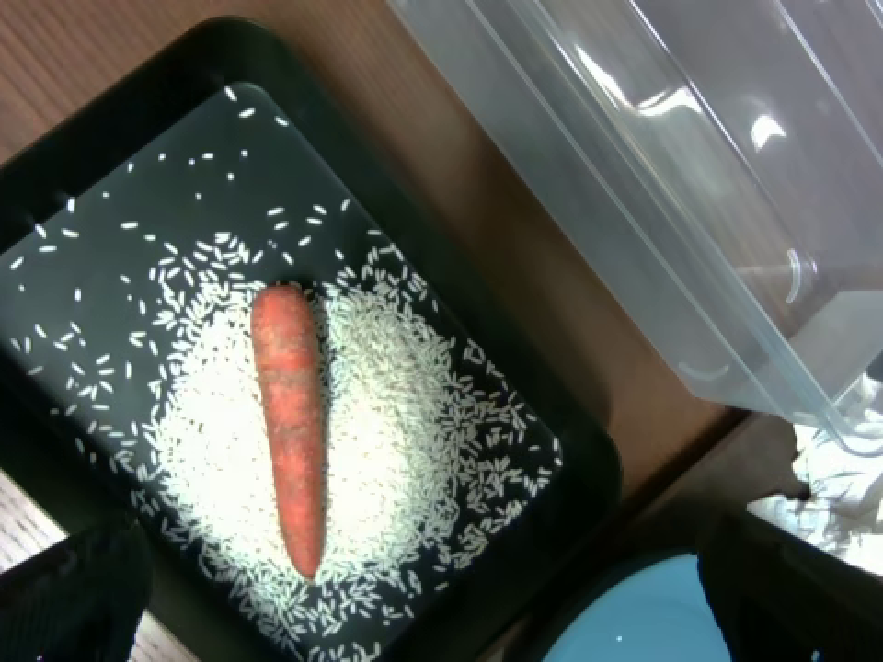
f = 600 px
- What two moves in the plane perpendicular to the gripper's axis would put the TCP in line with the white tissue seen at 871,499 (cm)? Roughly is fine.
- Right: 26 centimeters / down: 16 centimeters.
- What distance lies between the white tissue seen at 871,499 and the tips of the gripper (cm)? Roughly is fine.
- About 36 centimeters.
